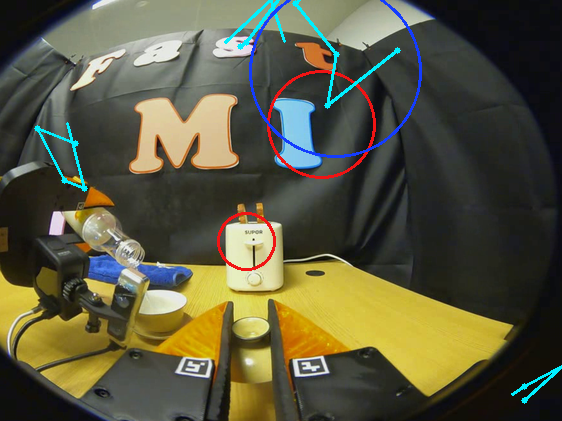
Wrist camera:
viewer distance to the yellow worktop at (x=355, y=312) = 29.5 centimetres
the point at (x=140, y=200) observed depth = 59.9 centimetres
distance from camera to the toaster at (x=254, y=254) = 41.5 centimetres
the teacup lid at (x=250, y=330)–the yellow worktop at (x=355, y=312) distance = 25.8 centimetres
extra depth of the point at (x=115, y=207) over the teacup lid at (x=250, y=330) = 46.1 centimetres
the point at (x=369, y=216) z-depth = 67.6 centimetres
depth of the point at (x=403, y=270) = 62.9 centimetres
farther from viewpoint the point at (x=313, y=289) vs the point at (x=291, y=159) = the point at (x=291, y=159)
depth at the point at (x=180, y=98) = 61.2 centimetres
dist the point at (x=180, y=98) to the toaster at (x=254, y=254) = 70.4 centimetres
